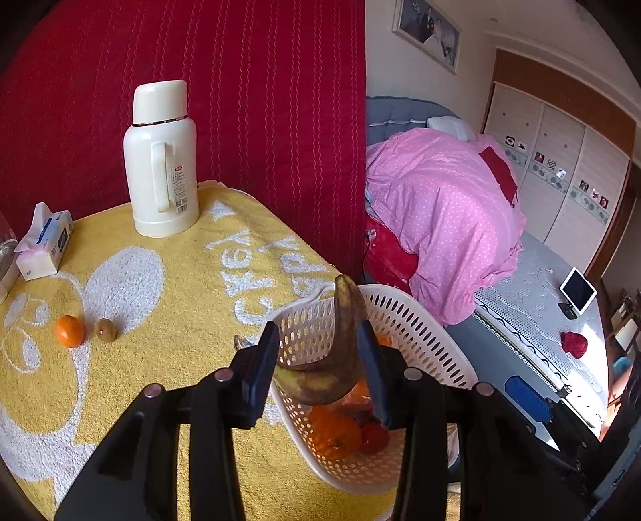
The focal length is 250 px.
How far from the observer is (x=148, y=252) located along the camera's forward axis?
0.990 ft

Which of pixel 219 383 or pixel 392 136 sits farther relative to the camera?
pixel 392 136

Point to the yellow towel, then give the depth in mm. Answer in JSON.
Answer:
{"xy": [160, 321], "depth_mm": 233}

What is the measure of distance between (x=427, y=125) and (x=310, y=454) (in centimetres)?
199.8

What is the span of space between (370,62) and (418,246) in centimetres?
119.8

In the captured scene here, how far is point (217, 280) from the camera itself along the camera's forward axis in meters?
0.30

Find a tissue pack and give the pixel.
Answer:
(44, 249)

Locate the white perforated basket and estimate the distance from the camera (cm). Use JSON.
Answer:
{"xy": [425, 333], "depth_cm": 22.4}

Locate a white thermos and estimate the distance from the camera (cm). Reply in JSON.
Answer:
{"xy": [162, 160], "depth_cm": 24.8}

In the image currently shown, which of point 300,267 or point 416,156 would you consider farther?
point 416,156

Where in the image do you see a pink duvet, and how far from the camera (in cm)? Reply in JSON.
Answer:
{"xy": [441, 209], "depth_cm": 91.0}

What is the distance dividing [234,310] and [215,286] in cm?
4.6

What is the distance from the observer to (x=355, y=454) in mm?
155

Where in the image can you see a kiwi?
(105, 330)

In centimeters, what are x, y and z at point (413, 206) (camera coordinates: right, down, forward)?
(43.1, -26.5, 103.6)

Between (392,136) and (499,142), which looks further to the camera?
(499,142)

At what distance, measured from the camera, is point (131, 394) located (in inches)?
6.31

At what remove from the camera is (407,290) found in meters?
1.08

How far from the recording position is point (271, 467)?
0.492 feet

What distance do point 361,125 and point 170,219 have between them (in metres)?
0.97

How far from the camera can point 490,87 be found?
2.25 meters

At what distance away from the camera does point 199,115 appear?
0.62 meters

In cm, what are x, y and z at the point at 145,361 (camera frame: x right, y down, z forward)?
(-17.6, 9.8, 19.2)
